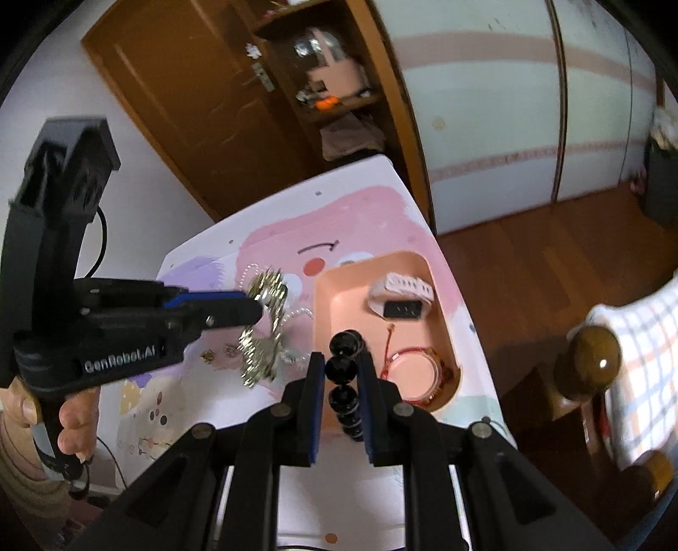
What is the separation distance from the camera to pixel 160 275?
588mm

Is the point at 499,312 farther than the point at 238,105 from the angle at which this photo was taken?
No

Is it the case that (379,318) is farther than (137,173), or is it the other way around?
(137,173)

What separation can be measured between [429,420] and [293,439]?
42 millimetres

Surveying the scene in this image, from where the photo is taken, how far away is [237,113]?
1098 mm

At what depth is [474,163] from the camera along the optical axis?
0.855 m

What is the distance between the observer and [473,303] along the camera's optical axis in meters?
0.935

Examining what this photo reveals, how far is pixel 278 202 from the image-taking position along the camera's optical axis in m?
0.536

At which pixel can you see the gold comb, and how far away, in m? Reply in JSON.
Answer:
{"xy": [264, 335], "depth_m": 0.154}

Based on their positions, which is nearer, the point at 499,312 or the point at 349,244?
the point at 349,244

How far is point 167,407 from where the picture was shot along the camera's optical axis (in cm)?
32.5

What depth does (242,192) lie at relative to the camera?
151.9 cm

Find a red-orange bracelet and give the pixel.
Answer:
(413,373)

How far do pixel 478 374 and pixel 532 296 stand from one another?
0.906 meters

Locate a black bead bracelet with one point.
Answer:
(344, 368)

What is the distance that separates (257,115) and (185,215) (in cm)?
74.1

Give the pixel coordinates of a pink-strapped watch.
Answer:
(401, 296)

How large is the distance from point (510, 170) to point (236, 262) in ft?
3.739

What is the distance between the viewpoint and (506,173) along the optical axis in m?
0.882

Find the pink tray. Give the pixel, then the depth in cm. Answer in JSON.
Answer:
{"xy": [409, 335], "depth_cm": 26.2}

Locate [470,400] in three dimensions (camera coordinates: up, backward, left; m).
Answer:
(-0.100, -0.203, -0.121)

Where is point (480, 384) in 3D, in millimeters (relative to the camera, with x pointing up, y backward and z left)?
(-87, -207, -132)
